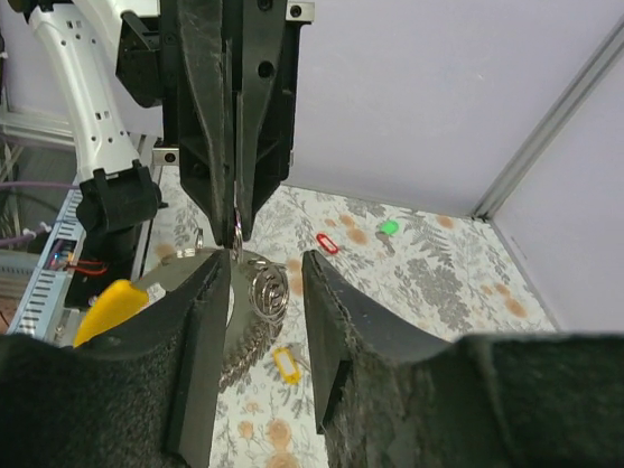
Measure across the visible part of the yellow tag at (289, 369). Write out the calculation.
Real size ≈ 4.7 cm
Edges: (279, 348), (295, 383)
Size in pixels = √((295 - 279)² + (383 - 348)²) = 38 px
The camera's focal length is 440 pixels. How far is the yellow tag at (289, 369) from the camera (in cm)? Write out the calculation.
Distance from the camera = focal length · real size / size in pixels = 440 · 4.7 / 38 = 54.4 cm
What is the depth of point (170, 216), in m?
0.699
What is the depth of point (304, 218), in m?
0.785
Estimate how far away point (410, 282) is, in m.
0.738
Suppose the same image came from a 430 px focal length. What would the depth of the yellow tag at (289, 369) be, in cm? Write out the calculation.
Distance from the camera = focal length · real size / size in pixels = 430 · 4.7 / 38 = 53.2 cm
